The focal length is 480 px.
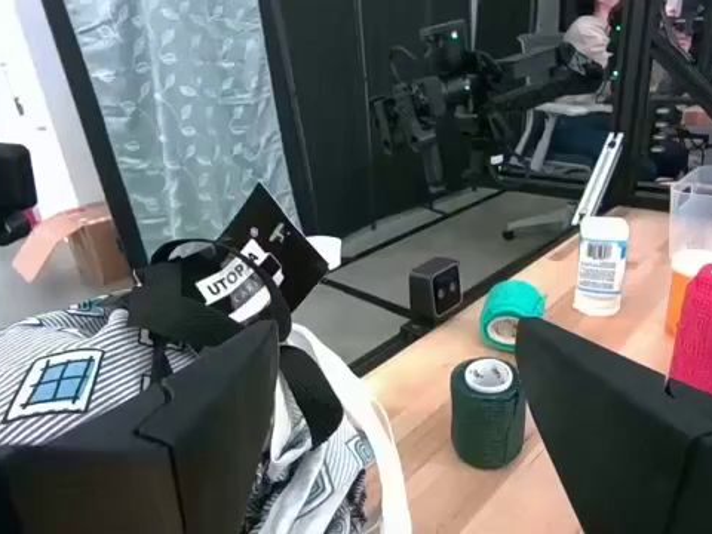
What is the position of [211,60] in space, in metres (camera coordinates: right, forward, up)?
(-0.652, 2.166, 0.935)

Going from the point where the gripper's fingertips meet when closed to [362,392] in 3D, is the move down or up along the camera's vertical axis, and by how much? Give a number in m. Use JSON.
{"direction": "down", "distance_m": 0.035}

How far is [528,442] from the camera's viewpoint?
31.1 cm

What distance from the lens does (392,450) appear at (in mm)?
200

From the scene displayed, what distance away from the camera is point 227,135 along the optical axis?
230.3cm

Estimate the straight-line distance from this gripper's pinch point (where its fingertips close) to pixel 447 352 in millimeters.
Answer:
315

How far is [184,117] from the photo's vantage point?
2137 millimetres

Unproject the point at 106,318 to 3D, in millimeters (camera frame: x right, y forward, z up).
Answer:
(-88, 170, -18)

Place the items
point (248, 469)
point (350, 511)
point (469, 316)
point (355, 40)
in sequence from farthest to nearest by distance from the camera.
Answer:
point (355, 40) > point (469, 316) > point (350, 511) > point (248, 469)

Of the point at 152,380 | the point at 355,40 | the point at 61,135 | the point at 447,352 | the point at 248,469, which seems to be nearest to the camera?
the point at 248,469

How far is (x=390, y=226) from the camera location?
3.20 metres

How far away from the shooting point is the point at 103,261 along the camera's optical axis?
7.101 feet

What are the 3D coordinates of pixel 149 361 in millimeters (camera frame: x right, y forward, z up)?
(-64, 150, -29)

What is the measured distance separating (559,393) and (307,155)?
2769mm

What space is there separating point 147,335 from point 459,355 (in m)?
0.30

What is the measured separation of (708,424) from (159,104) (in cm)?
228.6

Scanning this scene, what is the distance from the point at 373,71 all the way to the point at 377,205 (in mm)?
837

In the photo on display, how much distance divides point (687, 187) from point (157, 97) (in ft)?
6.63

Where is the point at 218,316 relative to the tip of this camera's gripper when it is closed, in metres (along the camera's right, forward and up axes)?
(-0.058, 0.054, 0.001)

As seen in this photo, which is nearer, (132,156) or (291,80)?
(132,156)

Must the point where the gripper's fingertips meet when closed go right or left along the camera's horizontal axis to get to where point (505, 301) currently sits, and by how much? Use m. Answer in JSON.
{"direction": "right", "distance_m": 0.112}

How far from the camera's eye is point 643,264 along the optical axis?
1.731ft

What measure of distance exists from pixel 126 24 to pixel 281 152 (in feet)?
2.95

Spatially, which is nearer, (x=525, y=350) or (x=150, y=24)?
(x=525, y=350)

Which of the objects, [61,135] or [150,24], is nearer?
[150,24]

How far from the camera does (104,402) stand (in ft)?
0.43

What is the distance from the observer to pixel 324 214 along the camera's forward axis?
2947mm
